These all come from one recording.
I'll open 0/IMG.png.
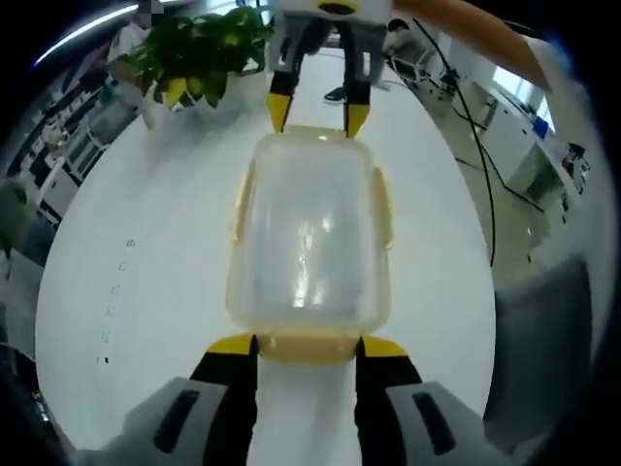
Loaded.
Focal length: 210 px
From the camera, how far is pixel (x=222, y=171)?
About 12.5 inches
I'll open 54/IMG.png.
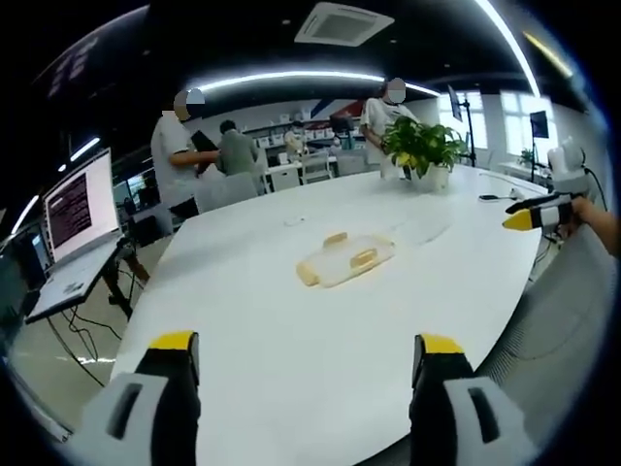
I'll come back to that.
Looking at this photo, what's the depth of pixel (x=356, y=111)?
About 214.6 inches
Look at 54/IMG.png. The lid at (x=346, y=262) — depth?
About 14.7 inches
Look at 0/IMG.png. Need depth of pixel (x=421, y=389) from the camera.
About 2.0 inches
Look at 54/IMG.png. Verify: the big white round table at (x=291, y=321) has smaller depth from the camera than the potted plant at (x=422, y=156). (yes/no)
Yes
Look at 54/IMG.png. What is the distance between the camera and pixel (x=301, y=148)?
About 169.3 inches
